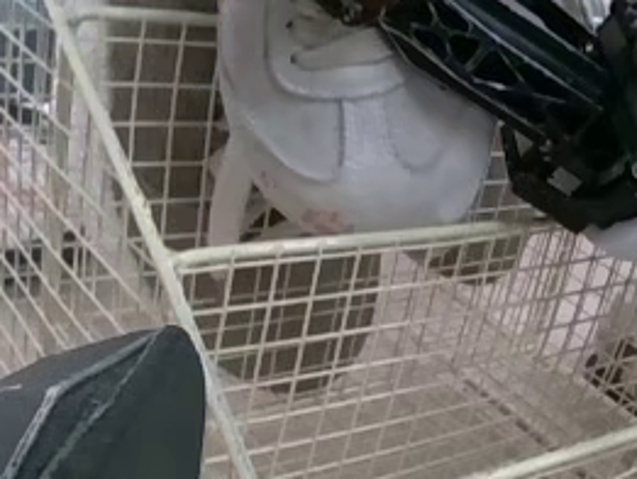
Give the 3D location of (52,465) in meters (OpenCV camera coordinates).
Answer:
(-0.018, 0.016, 0.069)

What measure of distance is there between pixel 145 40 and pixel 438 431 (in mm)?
228

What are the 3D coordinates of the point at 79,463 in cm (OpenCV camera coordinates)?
(-1.7, 1.6, 7.0)

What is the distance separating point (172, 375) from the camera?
90 mm

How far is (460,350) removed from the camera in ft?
1.57

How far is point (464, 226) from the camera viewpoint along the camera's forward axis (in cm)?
28.5

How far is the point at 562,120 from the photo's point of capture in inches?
10.23

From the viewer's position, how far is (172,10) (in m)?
0.28

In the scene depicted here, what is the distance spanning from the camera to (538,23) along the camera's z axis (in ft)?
0.84

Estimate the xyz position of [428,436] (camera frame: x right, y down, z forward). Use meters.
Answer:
(0.050, 0.086, 0.424)

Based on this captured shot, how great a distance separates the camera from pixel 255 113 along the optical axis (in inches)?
9.82

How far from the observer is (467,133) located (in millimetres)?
274

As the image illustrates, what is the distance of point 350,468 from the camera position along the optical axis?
391mm
